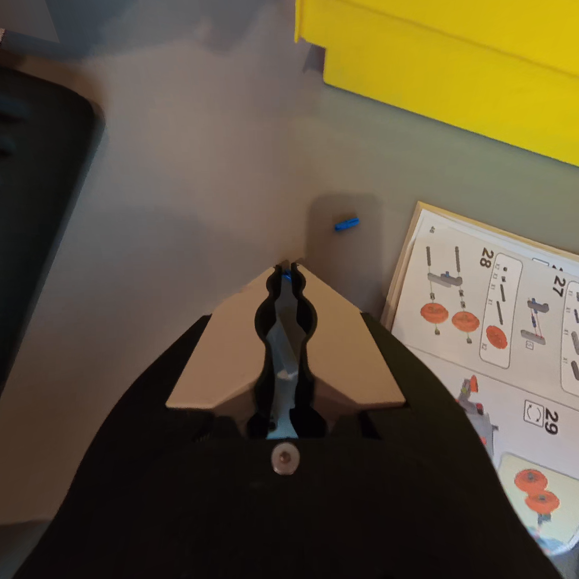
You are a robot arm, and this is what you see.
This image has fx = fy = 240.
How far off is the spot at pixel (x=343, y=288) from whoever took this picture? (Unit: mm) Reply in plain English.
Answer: The camera sees the spot at pixel (x=343, y=288) at a depth of 157 millimetres.
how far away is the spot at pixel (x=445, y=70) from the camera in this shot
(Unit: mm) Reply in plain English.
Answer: The spot at pixel (x=445, y=70) is at a depth of 127 millimetres.
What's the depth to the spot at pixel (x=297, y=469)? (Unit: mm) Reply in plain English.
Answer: From the viewpoint of this photo, the spot at pixel (x=297, y=469) is 49 millimetres away.
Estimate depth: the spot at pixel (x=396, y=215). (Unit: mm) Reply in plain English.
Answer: The distance between the camera and the spot at pixel (x=396, y=215) comes out to 160 millimetres.
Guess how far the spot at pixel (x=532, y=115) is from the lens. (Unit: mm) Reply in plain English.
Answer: Seen from the camera, the spot at pixel (x=532, y=115) lies at a depth of 137 millimetres.
